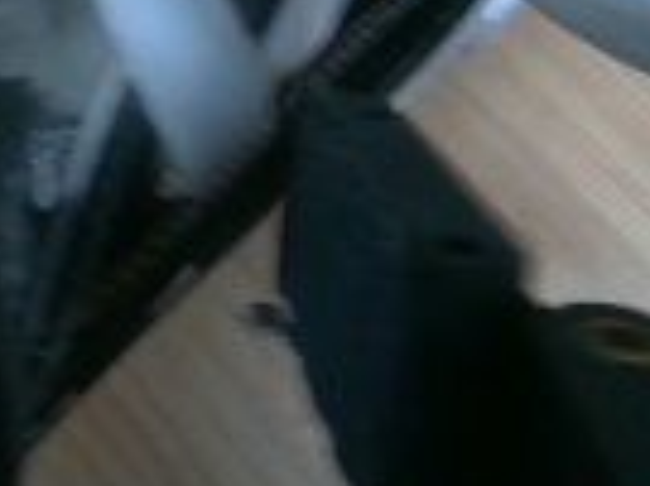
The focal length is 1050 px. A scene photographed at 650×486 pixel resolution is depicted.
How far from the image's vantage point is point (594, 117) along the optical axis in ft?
0.670

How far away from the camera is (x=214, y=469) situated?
0.171m

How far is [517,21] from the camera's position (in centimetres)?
20.4

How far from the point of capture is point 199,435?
0.171 m

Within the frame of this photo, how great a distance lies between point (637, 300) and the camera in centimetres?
20.0

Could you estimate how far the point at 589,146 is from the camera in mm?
203

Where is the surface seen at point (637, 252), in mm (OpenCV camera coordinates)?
(52, 1, 201)

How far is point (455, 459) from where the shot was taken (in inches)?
3.32

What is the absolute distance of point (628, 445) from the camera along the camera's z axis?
0.069 metres

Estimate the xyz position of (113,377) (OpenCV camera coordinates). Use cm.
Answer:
(-3.4, 2.2, 16.8)

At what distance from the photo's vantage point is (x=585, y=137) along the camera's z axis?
0.666 ft
